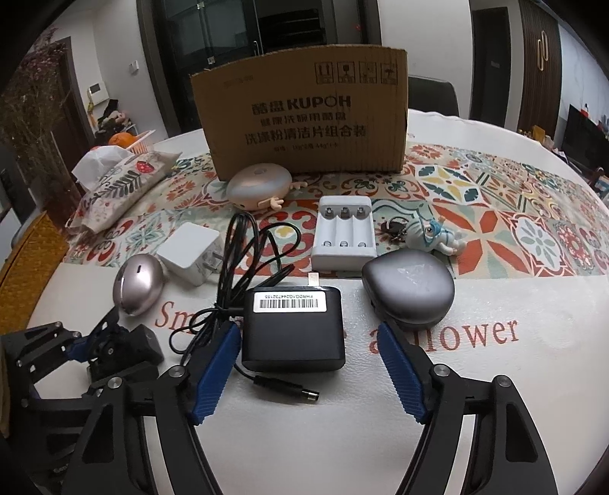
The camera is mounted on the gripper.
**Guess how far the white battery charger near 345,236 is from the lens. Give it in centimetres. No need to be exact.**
The white battery charger near 345,236 is at a depth of 18 cm.

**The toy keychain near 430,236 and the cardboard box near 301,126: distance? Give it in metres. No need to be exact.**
The cardboard box near 301,126 lies at a distance from the toy keychain near 430,236 of about 0.18 m.

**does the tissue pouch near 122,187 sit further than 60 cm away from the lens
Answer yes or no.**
no

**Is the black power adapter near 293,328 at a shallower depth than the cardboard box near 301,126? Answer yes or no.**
yes

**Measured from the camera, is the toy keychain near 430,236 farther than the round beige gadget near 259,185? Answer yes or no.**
no

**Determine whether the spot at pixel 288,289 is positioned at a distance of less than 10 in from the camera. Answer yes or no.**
yes

